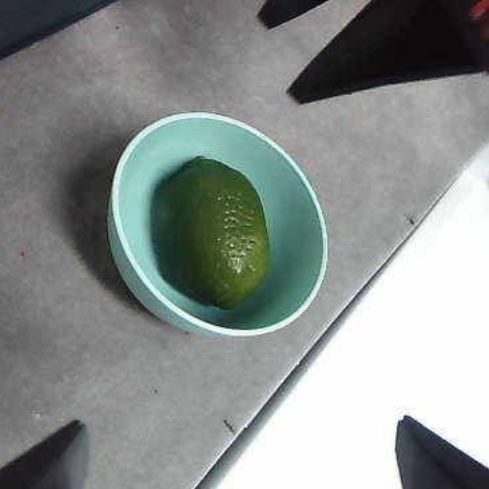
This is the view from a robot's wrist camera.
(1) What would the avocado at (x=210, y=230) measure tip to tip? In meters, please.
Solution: 0.079 m
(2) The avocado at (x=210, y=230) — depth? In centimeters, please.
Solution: 30.1 cm
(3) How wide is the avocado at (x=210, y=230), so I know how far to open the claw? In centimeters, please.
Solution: 5.6 cm
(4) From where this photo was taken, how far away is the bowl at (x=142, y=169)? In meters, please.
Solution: 0.319 m
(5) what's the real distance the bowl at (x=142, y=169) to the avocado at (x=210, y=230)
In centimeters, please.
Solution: 5.3 cm
